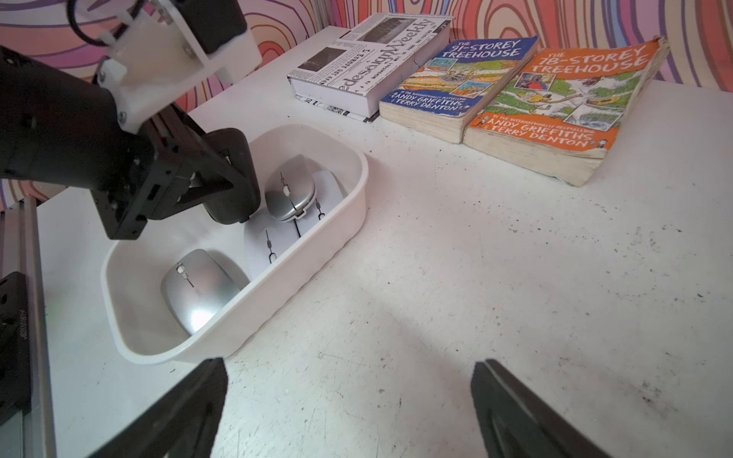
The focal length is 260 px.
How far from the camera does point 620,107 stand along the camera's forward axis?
0.853 ft

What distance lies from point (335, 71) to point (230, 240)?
303 millimetres

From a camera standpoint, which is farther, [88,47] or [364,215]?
[88,47]

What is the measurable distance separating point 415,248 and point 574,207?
158 millimetres

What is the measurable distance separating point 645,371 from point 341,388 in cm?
20.9

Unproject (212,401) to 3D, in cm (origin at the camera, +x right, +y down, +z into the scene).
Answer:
(-4.9, 5.6, 9.0)

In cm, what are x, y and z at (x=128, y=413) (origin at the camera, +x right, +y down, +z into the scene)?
(-19.4, 14.9, 22.1)

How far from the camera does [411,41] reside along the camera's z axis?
42.6cm

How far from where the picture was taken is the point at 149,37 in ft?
0.509

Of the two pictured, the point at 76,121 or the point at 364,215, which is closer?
the point at 76,121

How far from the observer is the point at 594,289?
20.5 centimetres

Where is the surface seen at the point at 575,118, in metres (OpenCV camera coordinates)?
(0.235, -0.109, 0.272)

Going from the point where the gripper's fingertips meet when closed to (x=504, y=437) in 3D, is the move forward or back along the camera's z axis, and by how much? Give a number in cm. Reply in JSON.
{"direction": "back", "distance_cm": 2.2}

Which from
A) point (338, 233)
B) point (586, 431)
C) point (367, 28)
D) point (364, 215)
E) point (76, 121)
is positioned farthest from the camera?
point (367, 28)

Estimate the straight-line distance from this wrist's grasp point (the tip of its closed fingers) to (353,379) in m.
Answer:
0.123

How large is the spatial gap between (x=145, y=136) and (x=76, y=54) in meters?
0.503

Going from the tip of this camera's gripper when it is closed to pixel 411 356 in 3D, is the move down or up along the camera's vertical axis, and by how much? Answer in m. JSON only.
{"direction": "down", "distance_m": 0.044}

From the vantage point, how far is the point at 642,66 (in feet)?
0.904

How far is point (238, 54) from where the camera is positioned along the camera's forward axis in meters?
0.174

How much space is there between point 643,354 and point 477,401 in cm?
18.2

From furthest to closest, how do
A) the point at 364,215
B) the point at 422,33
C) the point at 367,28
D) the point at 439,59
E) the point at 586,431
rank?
the point at 367,28 > the point at 422,33 > the point at 439,59 > the point at 364,215 > the point at 586,431

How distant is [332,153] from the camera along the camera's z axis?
0.305 m

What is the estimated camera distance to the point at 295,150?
0.347 metres

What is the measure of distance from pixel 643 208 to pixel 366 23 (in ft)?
1.711

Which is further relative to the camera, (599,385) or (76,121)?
(599,385)

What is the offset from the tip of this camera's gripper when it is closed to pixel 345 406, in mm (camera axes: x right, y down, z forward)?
(-7, 75, 98)

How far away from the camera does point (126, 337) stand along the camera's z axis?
193mm
